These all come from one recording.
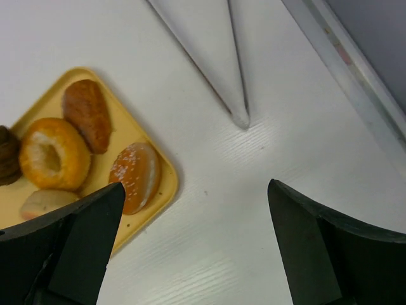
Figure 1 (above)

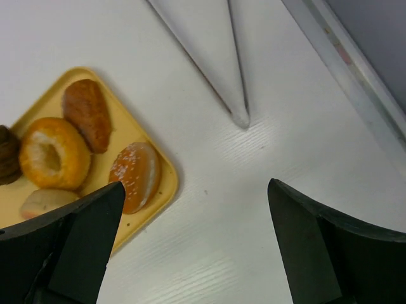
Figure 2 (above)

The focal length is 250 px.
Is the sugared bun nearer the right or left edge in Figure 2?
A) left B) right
A) left
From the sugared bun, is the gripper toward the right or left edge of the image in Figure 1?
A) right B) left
A) right
